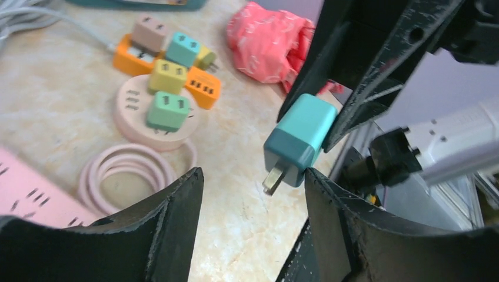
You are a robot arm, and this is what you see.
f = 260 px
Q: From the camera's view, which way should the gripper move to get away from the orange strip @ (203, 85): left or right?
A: right
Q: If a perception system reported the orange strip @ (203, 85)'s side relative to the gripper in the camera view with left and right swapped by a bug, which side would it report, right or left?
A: right
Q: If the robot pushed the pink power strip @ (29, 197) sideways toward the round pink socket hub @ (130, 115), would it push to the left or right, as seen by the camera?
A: right
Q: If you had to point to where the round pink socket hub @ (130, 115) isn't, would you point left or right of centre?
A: right
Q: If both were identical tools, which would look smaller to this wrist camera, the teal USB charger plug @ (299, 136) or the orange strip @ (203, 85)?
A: the orange strip
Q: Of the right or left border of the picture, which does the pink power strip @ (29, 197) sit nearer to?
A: left
